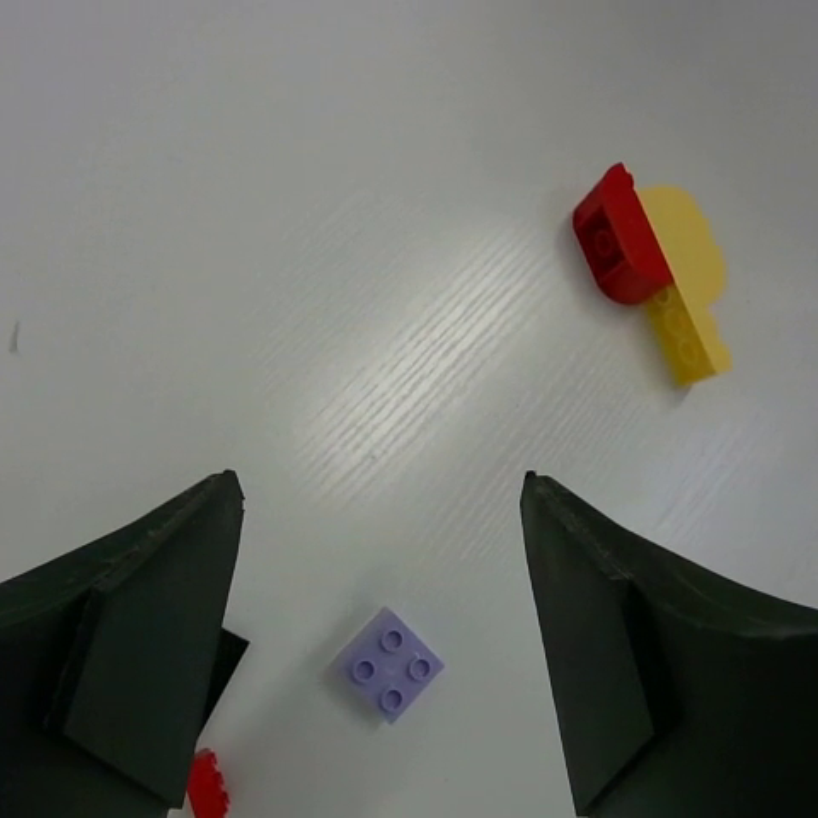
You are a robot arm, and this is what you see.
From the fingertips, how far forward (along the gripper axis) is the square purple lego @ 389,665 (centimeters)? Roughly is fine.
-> 1 cm.
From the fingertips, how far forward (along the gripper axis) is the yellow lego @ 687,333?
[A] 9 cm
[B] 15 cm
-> B
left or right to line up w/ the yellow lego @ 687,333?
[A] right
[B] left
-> A
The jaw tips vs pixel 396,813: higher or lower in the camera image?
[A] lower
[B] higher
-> B
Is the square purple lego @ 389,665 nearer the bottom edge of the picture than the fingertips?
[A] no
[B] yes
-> B
